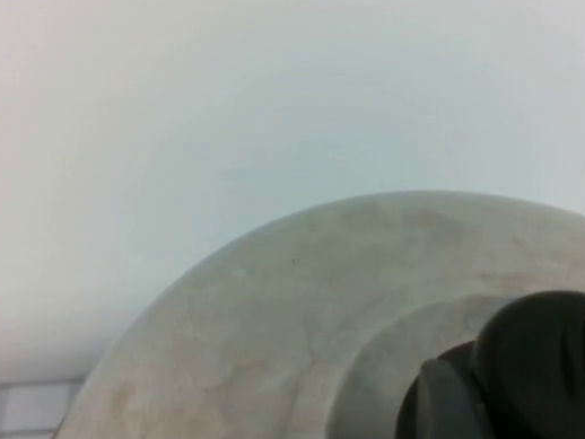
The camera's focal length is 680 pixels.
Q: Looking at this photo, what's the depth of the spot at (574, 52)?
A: Estimated at 465 millimetres.
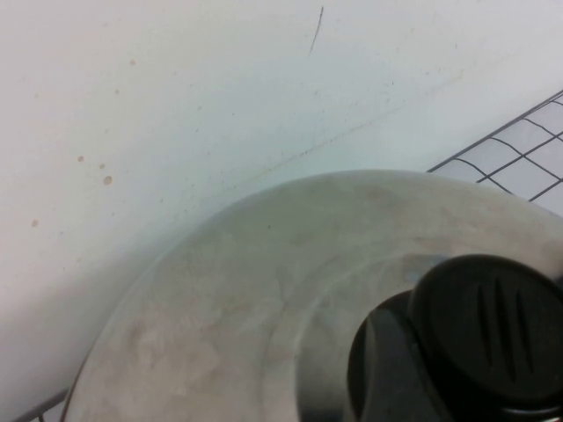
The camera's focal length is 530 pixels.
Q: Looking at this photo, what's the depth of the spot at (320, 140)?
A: Estimated at 378 millimetres.
